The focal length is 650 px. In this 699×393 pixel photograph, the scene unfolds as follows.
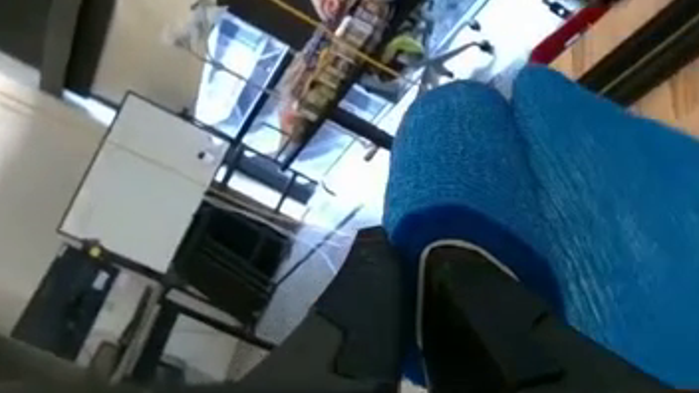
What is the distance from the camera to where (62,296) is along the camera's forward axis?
3.24 meters

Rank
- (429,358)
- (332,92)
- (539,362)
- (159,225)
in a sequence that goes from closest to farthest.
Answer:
(539,362)
(429,358)
(332,92)
(159,225)

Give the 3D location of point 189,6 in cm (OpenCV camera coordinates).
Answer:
(-104.2, -123.7, 409.9)

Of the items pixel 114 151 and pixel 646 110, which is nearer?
pixel 646 110

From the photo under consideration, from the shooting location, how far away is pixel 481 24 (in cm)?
350.5

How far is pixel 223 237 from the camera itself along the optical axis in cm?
496.0

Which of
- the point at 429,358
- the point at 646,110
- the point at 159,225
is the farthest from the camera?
the point at 159,225

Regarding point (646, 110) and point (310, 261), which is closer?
point (646, 110)

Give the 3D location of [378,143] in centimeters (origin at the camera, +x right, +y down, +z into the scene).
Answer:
(14.3, -26.6, 320.1)

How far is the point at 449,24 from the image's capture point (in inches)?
138.73

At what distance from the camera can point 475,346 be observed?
2.87 inches

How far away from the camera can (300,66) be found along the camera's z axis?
2.76m

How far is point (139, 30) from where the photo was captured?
433.7cm

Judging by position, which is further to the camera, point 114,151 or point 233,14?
point 114,151

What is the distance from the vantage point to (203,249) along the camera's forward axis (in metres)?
4.85

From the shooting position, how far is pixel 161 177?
184.15 inches

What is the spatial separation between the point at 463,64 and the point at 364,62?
139.9 centimetres

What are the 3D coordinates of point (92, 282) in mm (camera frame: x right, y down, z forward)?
(-1322, 440, 3327)

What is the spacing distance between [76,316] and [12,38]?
2.46 meters

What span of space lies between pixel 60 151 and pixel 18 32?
0.90m

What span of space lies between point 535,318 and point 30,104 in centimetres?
524.0

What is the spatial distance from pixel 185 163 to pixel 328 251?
1298 millimetres

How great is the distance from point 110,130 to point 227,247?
1228mm
